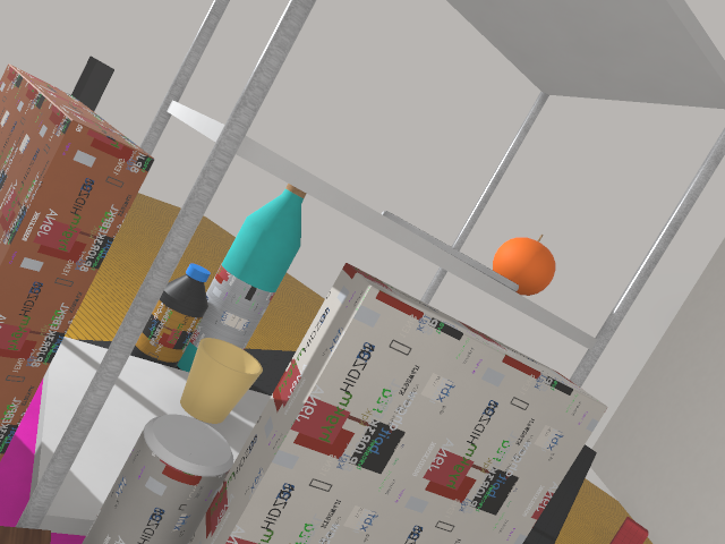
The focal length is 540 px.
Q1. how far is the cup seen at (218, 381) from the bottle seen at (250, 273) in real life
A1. About 180 mm.

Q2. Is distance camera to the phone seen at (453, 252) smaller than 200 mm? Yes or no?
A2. No.

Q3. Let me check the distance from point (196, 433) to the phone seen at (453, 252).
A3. About 298 mm.

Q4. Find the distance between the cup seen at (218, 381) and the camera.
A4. About 615 mm.

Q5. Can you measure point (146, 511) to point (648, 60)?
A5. About 648 mm.

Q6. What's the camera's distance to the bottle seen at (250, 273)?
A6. About 747 mm.

